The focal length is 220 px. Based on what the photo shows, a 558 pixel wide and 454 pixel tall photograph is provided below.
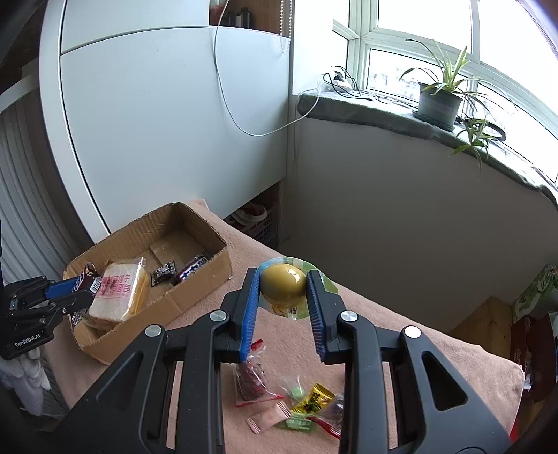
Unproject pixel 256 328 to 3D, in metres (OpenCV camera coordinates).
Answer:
(-0.031, 0.136, 0.248)

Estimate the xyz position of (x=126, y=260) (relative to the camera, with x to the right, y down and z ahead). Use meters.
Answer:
(-0.233, 0.060, 0.260)

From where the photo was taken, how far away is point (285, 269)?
0.379 feet

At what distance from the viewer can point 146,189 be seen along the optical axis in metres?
0.38

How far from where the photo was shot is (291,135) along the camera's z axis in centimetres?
70.5

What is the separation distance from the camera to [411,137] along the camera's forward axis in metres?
0.47

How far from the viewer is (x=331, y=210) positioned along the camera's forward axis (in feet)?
2.50

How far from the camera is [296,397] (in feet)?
0.56

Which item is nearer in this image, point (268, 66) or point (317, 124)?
point (268, 66)

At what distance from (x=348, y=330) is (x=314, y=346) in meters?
0.20

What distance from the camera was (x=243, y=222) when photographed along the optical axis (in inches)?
31.28

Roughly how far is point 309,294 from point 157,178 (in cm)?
41.1

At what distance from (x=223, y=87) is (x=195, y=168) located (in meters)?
0.20

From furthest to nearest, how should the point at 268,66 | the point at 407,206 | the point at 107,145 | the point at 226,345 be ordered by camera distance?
the point at 407,206 > the point at 268,66 > the point at 107,145 > the point at 226,345

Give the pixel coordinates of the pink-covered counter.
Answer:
(466, 363)

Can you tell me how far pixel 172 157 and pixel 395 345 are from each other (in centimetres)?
46.7

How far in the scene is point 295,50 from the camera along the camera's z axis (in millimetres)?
528
